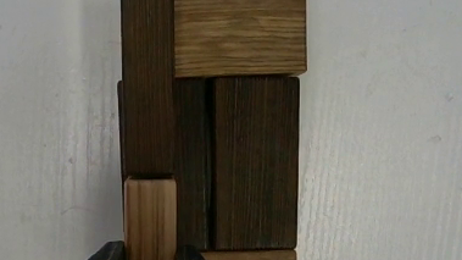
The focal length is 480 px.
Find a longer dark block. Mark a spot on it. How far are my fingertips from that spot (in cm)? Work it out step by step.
Where the fingertips would meet: pixel (150, 255), depth ≈ 14.9 cm
Longer dark block: pixel (255, 108), depth ≈ 16.1 cm
Ahead = object depth - fingertip depth = 16.1 - 14.9 = 1.2 cm
Right of the fingertips ≈ 3.5 cm
Down from the fingertips ≈ -4.8 cm
Straight-line distance = sqrt(ahead^2 + right^2 + down^2) = sqrt(1.2^2 + 3.5^2 + (-4.8)^2) = 6.1 cm
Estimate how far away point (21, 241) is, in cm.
19.4
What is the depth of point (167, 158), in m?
0.133
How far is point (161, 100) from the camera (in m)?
0.131
